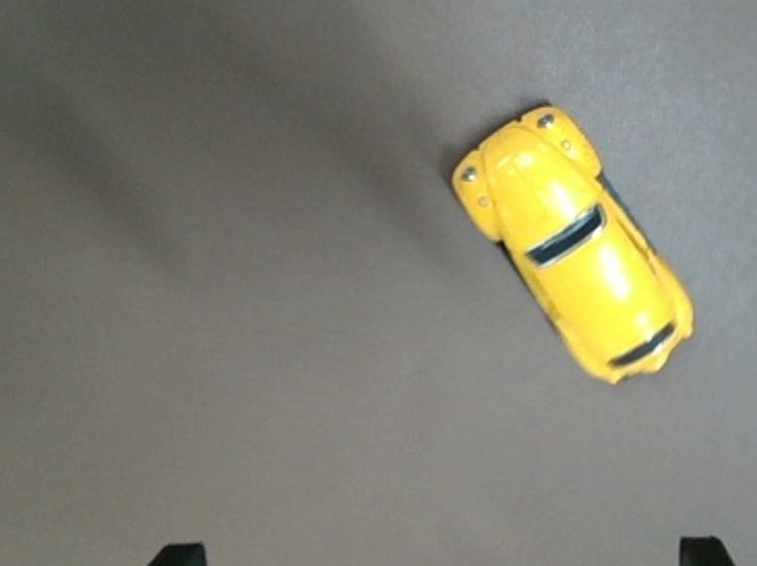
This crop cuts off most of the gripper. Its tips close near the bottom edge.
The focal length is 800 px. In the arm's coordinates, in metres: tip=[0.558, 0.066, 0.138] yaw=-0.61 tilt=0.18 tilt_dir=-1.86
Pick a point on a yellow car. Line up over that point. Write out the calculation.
Yellow car: at (532, 189)
Where the gripper would land: (444, 318)
Offset right in the image ≈ 0.028 m
Offset up in the image ≈ 0.055 m
Image right, in the arm's axes = (cos(yaw), sin(yaw)) = (cos(-0.61), sin(-0.61)) = (0.820, -0.573)
Image up, in the arm's axes = (-sin(yaw), cos(yaw)) = (0.573, 0.820)
Move = offset right × image right + offset up × image up = 0.028 × (0.820, -0.573) + 0.055 × (0.573, 0.820) = (0.054, 0.029) m
Goal = tip + move = (0.558, 0.066) + (0.054, 0.029) = (0.612, 0.095) m
Length of the move = √(0.054² + 0.029²) = 0.061 m
Lined up already (within 0.02 m)? 0.061 ≥ 0.02, so no
